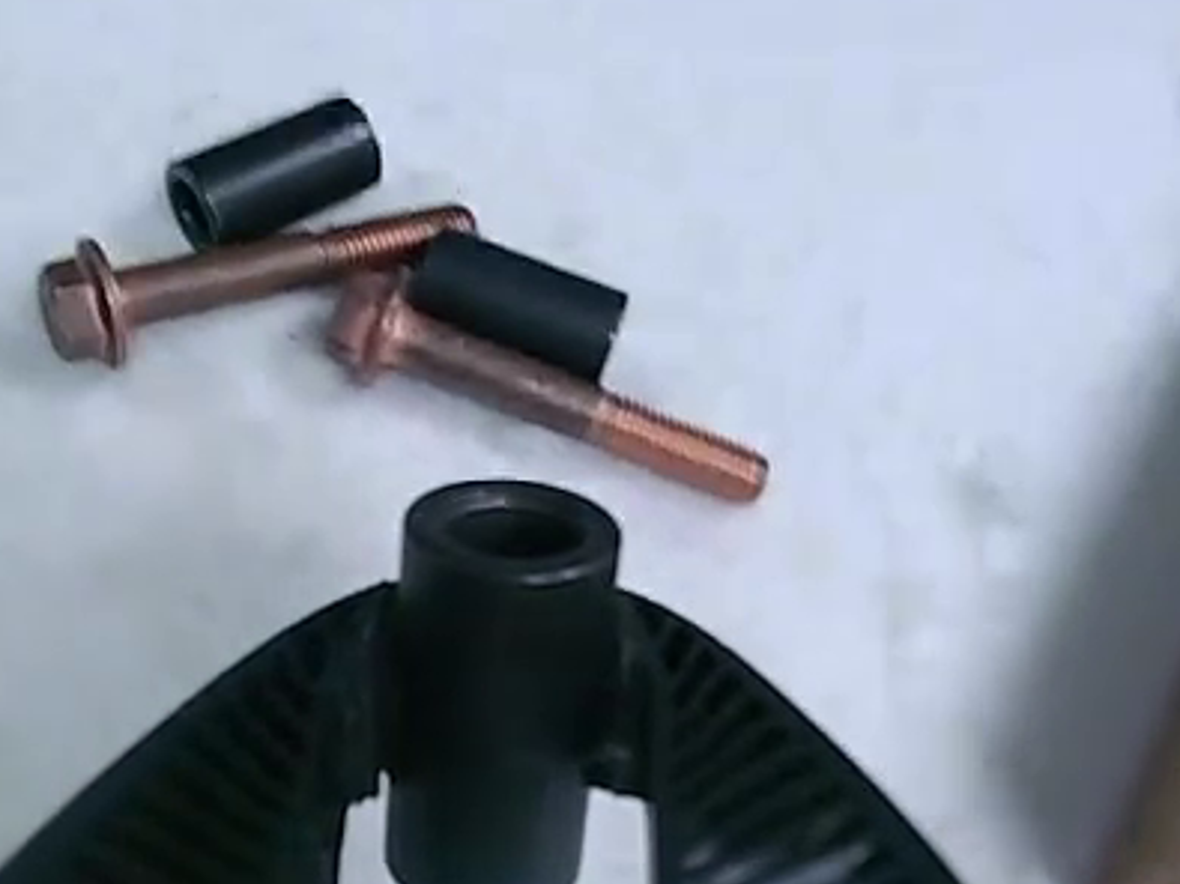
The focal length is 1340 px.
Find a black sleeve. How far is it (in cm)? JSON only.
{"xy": [497, 748], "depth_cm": 11.9}
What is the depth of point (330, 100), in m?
0.231
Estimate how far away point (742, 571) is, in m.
0.212
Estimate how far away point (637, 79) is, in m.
0.272
